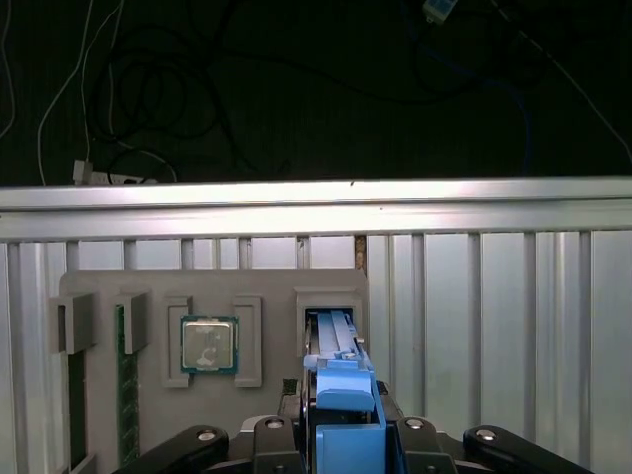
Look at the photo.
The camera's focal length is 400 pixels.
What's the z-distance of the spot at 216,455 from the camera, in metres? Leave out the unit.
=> 0.098
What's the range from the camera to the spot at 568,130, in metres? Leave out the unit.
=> 1.119
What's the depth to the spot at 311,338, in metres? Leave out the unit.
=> 0.197
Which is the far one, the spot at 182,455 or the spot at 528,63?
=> spot at 528,63
